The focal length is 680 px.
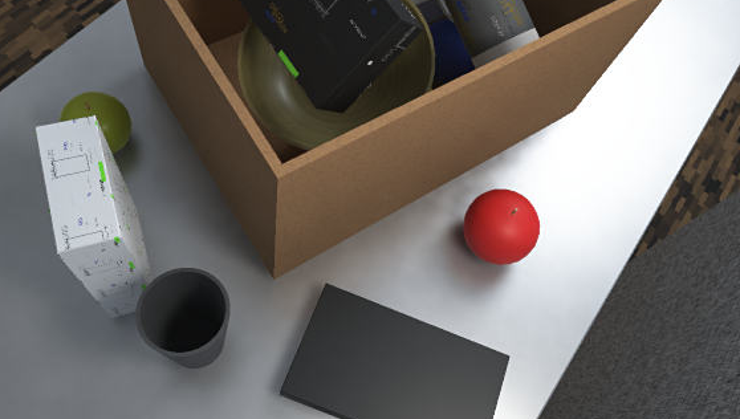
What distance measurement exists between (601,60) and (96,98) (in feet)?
1.519

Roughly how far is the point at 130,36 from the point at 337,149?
0.372 meters

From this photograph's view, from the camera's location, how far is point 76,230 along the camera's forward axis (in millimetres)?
447

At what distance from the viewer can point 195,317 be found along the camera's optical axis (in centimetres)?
60.2

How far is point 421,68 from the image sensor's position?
58.3cm

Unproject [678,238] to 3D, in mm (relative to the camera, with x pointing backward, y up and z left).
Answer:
(-1362, -59, -632)

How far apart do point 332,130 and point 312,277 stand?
140mm

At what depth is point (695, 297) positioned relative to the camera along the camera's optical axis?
3.506 feet

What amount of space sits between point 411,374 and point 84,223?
0.294 m

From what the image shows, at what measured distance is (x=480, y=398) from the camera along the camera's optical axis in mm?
592

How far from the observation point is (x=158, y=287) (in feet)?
1.690

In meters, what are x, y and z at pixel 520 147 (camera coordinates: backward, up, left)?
(-0.720, 0.066, -0.162)

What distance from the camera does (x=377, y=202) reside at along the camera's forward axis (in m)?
0.605

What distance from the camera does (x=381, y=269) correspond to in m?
0.647

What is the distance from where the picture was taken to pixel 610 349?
1295 mm

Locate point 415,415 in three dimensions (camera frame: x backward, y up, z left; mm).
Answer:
(-579, -173, -39)
